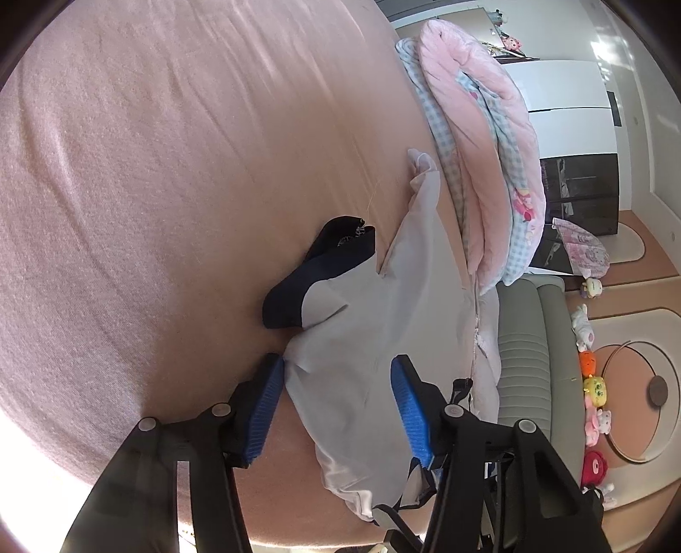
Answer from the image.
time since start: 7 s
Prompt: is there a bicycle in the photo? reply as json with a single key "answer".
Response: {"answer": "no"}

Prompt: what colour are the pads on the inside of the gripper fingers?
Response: bright blue

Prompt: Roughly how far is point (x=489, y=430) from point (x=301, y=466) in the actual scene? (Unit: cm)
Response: 10.1 cm

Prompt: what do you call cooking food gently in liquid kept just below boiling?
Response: simmering

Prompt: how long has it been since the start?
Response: it's been 7 seconds since the start.

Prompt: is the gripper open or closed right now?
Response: it's open

